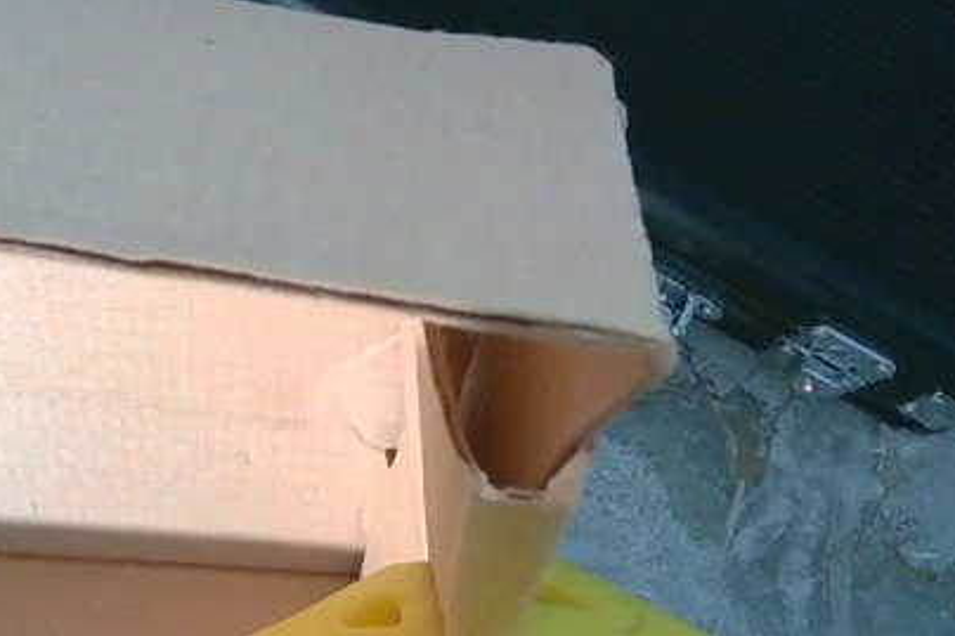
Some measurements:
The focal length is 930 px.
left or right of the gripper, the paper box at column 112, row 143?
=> left
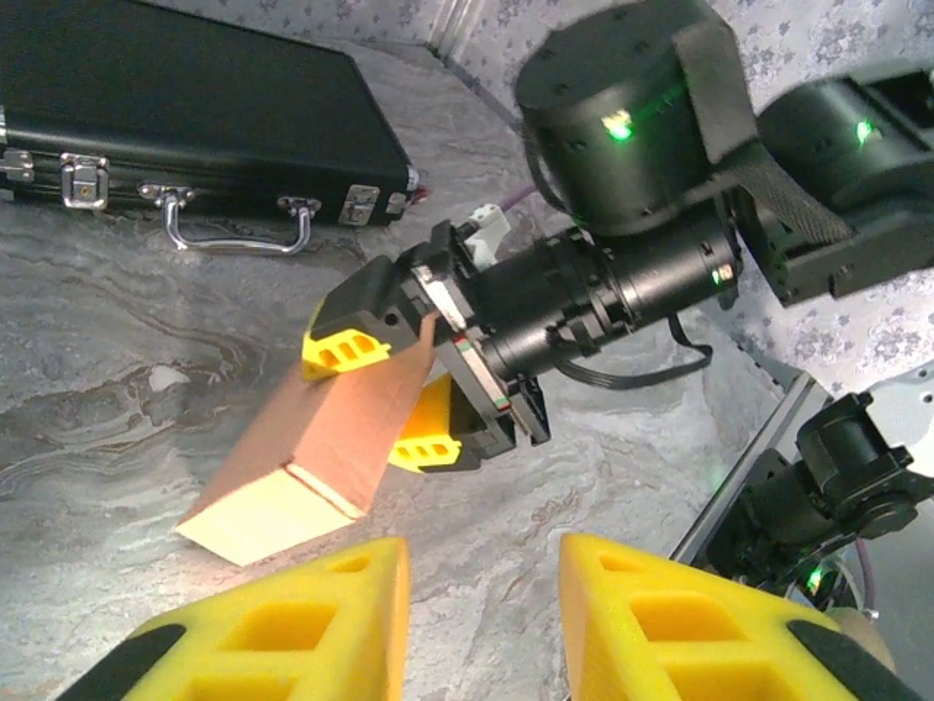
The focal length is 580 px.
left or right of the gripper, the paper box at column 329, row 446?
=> left
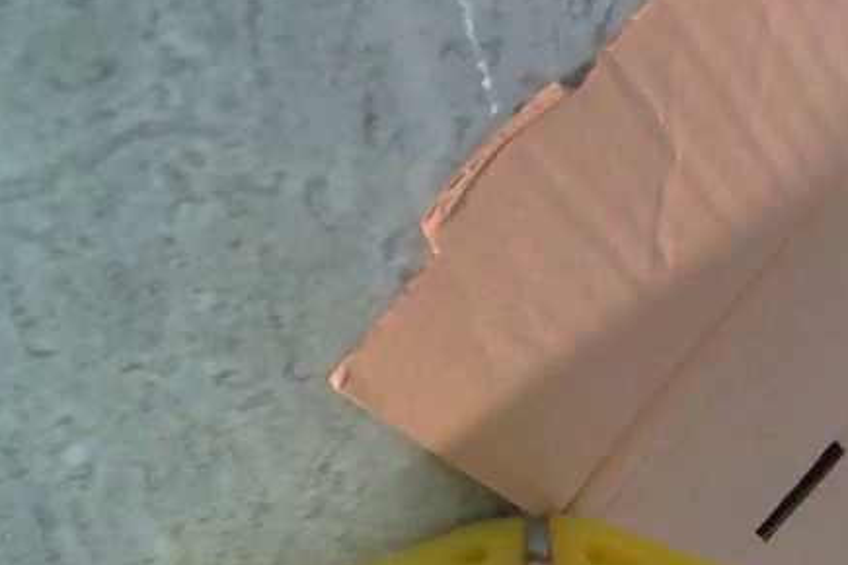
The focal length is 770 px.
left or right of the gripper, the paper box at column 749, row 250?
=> right
